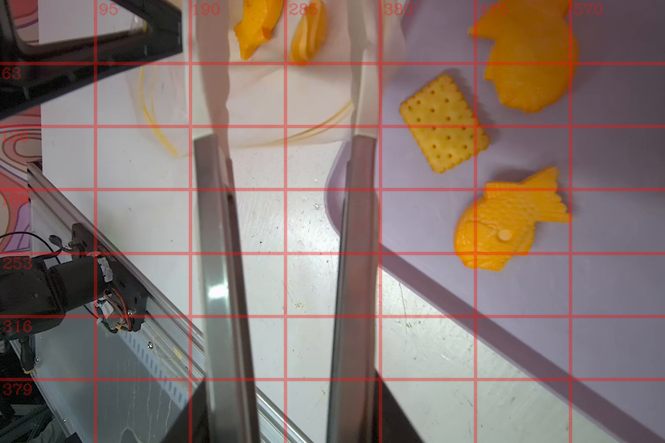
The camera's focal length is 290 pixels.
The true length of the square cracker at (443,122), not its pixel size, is 0.049 m.
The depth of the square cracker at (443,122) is 0.178 m.
